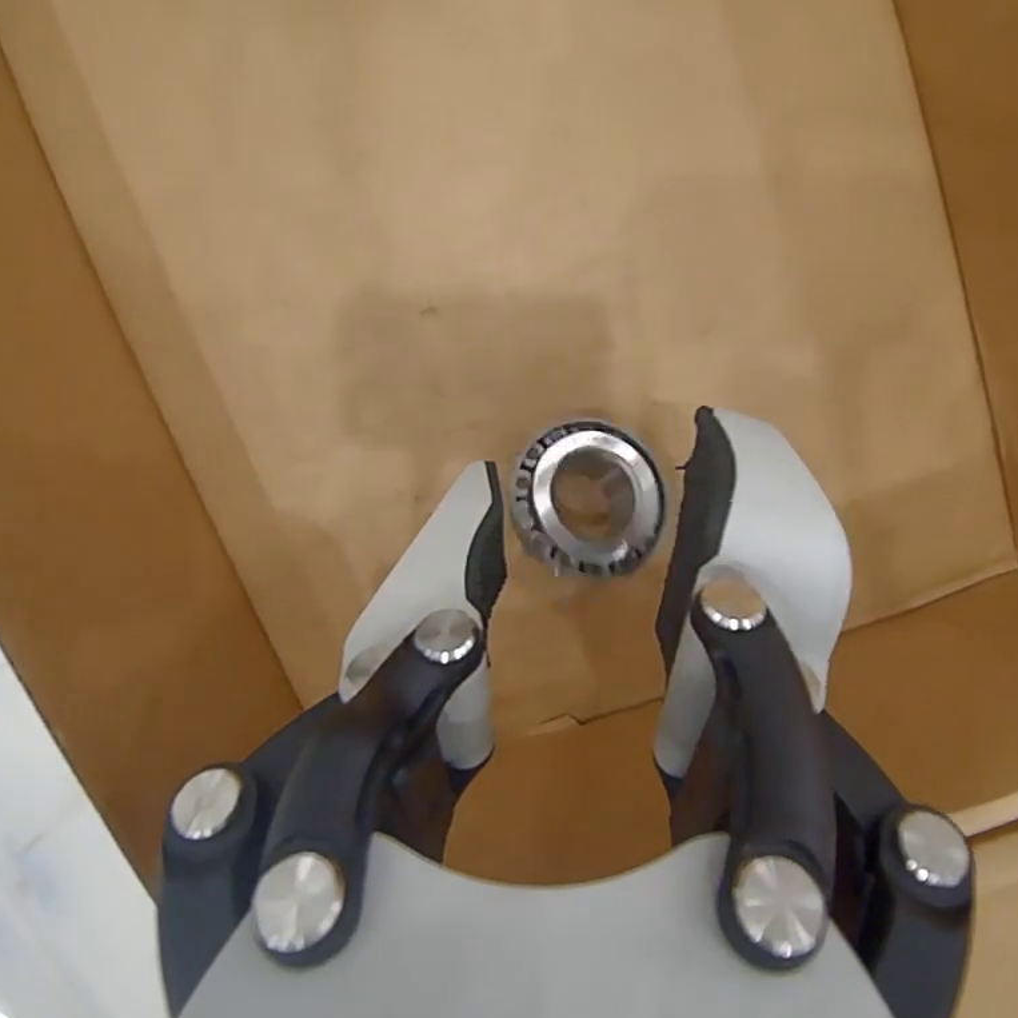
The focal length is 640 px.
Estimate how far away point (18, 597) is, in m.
0.113
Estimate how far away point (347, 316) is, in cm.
15.3
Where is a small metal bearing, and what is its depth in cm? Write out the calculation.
Location: (538, 502)
Edges: (589, 420), (589, 577)
Apparent size = 577 - 420 = 157 px
Physical size ~ 3.7 cm
Distance = focal length * physical size / apparent size = 640 * 3.7 / 157 = 15.1 cm
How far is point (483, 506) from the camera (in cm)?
11.3
